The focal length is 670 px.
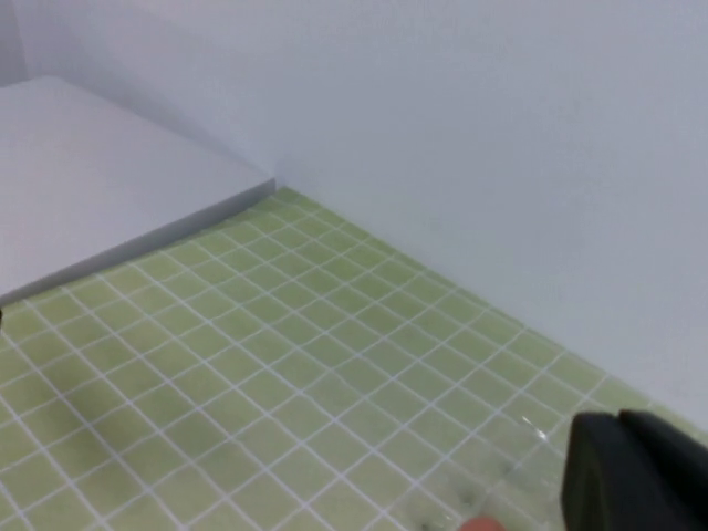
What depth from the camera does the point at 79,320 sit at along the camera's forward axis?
2.178 feet

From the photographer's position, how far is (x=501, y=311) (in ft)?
2.39

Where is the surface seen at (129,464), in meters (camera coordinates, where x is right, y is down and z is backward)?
(-0.175, 0.145, -0.534)

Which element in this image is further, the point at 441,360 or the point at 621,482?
the point at 441,360

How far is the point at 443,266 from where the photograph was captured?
0.76 metres

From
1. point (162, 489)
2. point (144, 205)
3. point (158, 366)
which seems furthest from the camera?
point (144, 205)

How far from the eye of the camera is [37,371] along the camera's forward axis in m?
0.61

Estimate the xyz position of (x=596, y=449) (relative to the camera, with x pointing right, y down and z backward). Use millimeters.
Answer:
(36, 25, -100)

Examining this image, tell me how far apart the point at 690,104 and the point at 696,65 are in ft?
0.10

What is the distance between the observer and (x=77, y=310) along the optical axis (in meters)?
0.68

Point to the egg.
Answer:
(478, 524)

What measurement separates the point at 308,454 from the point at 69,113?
2.300 feet

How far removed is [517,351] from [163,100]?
0.63 meters

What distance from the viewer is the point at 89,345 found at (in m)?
0.64

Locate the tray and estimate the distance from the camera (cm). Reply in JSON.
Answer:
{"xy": [487, 477], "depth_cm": 55.0}

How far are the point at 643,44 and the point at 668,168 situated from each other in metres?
0.10

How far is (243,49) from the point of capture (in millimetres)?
816

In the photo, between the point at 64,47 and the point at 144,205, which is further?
the point at 64,47

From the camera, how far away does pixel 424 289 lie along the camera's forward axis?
2.450 feet
